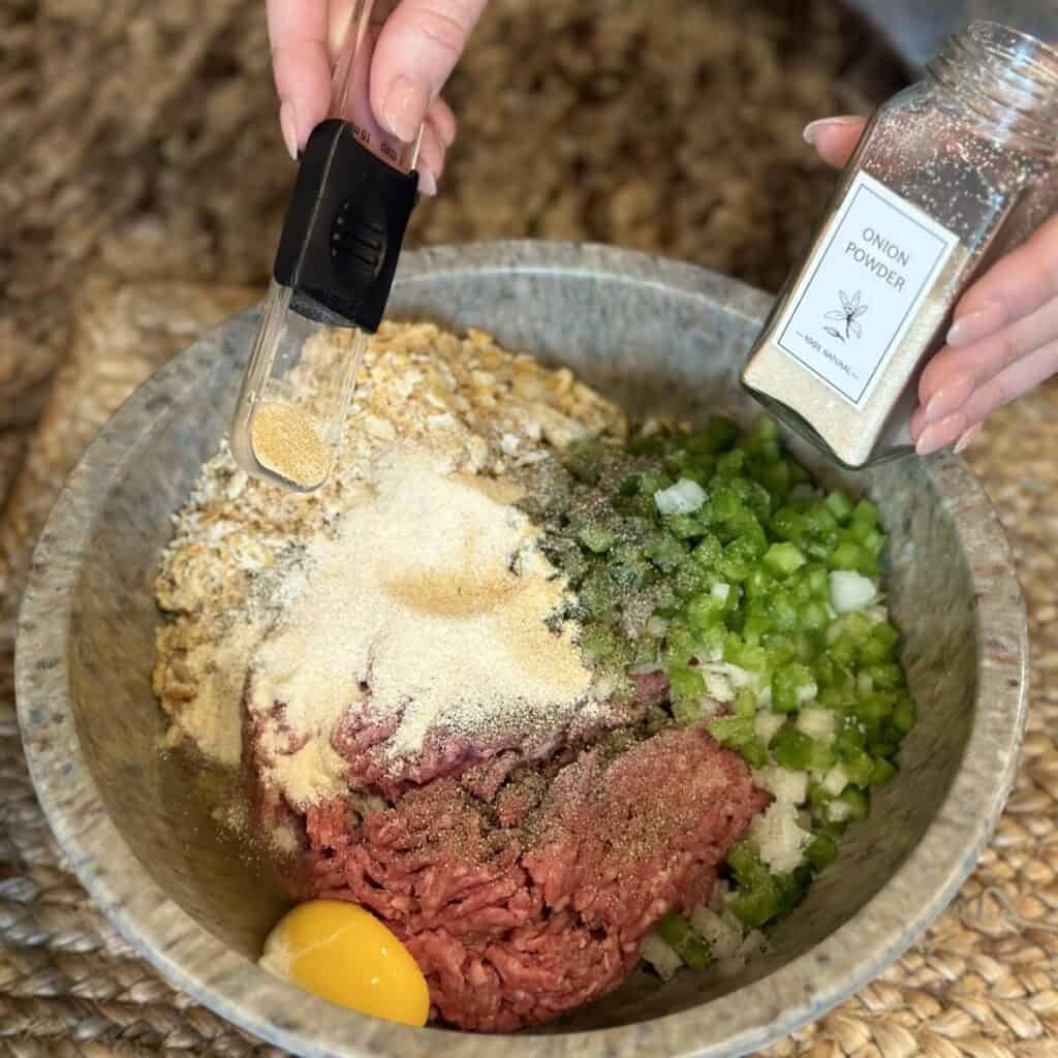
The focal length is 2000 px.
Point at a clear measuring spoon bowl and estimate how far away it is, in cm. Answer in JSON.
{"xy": [294, 396], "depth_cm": 52.1}
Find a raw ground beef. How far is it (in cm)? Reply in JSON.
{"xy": [531, 867], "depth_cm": 47.6}
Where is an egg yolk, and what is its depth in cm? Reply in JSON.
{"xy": [348, 962], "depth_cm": 46.9}
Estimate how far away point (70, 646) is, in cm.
49.8
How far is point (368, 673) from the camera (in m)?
0.498
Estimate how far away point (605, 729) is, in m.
0.507
